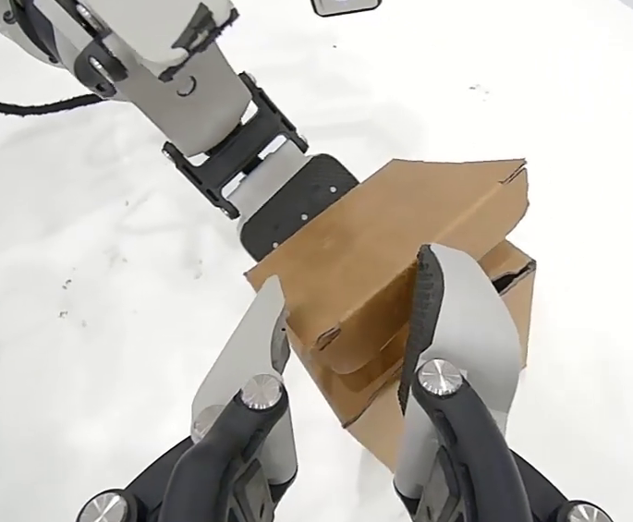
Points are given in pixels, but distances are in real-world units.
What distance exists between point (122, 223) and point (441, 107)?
0.752ft

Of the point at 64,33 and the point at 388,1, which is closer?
the point at 64,33

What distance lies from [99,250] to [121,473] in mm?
143

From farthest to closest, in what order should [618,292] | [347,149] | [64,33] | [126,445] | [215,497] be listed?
[347,149] > [126,445] > [618,292] > [64,33] > [215,497]

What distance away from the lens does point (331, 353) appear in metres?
0.127

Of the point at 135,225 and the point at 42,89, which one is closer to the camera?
the point at 135,225

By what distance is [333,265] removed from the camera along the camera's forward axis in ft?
0.472

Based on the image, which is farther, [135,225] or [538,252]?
[135,225]

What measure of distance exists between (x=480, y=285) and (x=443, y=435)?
0.144 feet

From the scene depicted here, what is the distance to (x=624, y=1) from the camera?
120.7cm

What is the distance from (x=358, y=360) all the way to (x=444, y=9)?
31.7cm

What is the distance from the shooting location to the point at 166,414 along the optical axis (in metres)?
0.249

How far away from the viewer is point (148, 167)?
0.332 m

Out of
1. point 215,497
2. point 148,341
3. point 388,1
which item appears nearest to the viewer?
point 215,497

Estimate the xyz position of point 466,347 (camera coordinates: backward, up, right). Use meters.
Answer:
(-0.095, -0.020, 0.031)

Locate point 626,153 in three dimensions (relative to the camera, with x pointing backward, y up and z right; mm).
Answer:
(-254, 65, 187)

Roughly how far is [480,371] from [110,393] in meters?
0.234

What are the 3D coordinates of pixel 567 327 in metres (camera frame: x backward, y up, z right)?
(-0.220, -0.036, 0.129)

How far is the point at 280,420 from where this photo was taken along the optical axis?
3.26 inches

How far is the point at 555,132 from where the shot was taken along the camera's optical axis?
10.67 inches

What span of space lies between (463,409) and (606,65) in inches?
12.30

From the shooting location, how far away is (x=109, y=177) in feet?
1.103

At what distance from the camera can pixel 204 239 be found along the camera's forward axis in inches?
11.57
